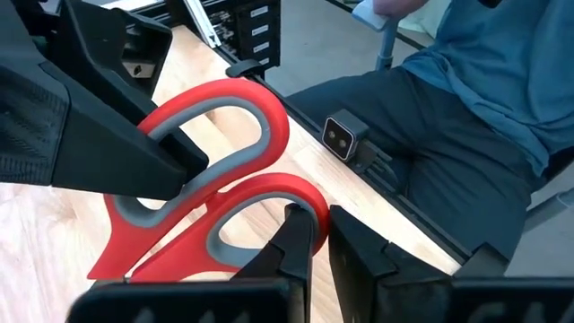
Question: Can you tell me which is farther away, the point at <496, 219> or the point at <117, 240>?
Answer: the point at <496, 219>

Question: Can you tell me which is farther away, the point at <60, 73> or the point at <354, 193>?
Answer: the point at <354, 193>

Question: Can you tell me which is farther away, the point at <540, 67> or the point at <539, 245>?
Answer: the point at <539, 245>

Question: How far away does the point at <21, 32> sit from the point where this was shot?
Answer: 0.083 m

